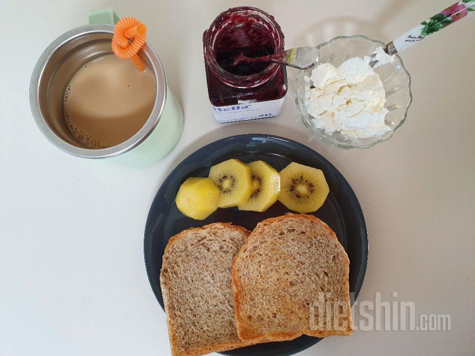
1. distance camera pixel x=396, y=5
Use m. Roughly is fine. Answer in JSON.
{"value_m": 0.48}
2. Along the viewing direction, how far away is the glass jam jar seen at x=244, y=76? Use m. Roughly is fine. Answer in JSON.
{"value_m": 0.37}
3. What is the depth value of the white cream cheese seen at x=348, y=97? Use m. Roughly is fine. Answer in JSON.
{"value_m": 0.41}
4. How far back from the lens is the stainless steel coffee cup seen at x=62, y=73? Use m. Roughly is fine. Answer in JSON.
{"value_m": 0.41}
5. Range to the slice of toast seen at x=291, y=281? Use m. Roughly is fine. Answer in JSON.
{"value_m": 0.45}
